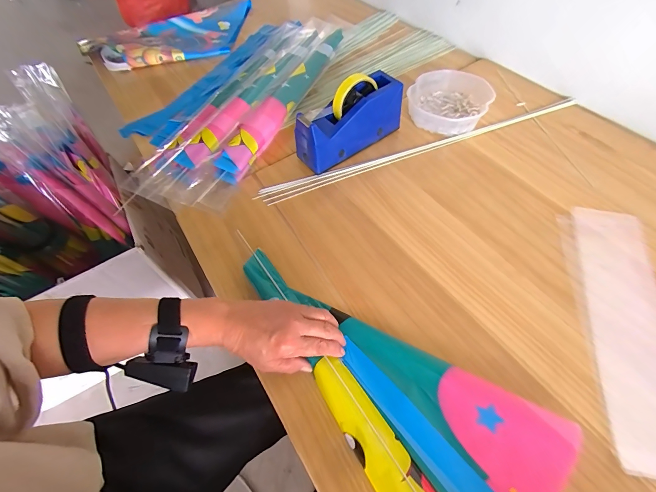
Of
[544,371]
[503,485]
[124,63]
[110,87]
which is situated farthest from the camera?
[110,87]

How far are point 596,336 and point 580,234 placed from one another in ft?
0.517

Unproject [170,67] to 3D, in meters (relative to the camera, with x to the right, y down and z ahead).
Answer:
(-0.449, -0.510, 0.898)

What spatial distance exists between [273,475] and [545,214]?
0.828 metres

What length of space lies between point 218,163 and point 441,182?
15.66 inches

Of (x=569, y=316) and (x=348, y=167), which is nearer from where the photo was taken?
(x=569, y=316)

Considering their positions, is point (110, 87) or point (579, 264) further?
point (110, 87)

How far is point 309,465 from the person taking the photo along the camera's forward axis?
345 mm

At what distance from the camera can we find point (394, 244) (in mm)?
480

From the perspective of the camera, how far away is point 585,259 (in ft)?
1.473

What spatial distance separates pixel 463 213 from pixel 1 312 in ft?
1.829

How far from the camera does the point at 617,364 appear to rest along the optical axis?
14.68 inches

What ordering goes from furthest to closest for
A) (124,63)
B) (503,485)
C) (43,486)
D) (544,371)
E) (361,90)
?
(124,63), (361,90), (544,371), (503,485), (43,486)

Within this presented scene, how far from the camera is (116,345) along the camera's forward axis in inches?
12.46

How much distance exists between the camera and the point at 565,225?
483 mm

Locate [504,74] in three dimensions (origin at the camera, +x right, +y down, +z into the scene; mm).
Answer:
(397, -387, 709)

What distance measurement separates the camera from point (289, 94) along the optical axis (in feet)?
2.219

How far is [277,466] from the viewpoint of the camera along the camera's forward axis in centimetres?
78.6

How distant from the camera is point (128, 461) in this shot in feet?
1.115

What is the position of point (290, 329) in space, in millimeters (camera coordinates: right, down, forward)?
(-41, 90, 342)

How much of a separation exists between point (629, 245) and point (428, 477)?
432 mm

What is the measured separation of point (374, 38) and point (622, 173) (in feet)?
2.137

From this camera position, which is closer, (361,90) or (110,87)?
(361,90)
